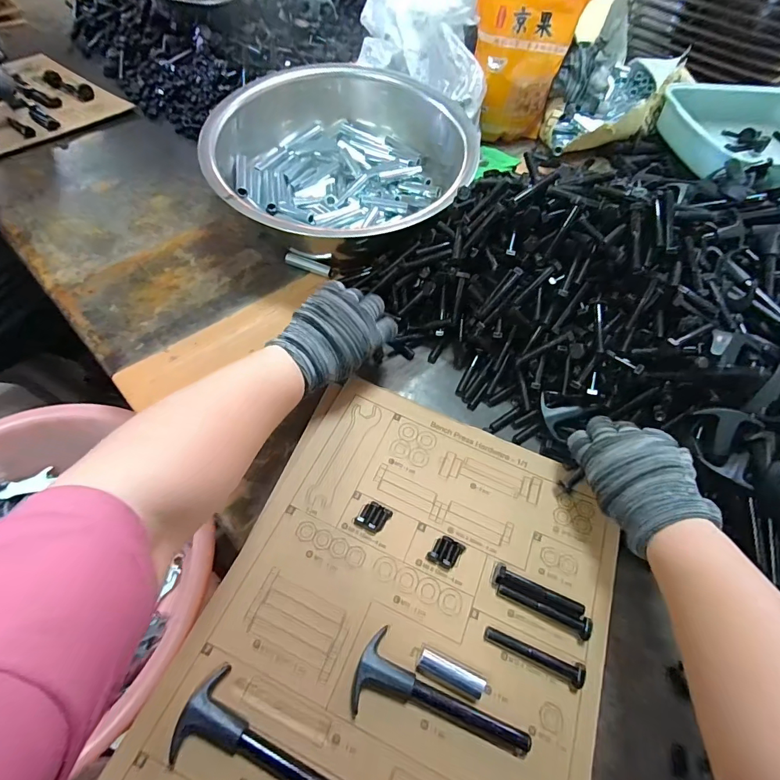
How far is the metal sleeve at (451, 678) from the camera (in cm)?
31.4
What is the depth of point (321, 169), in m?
0.493
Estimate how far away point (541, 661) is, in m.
0.315
